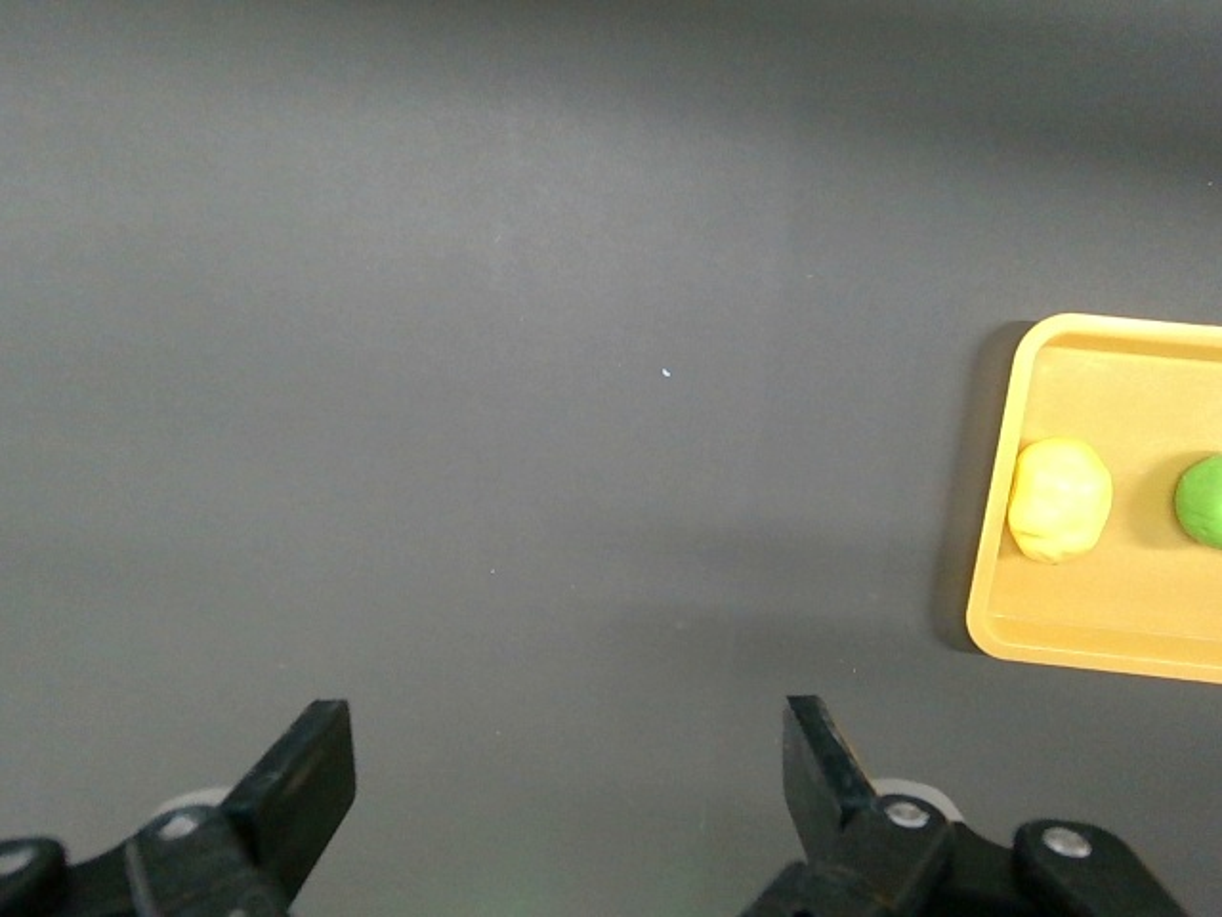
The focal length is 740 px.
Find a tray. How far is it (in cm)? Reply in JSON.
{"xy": [1131, 386], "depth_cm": 54.9}
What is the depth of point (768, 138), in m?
0.540
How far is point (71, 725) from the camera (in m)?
0.659
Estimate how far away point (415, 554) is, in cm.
61.1
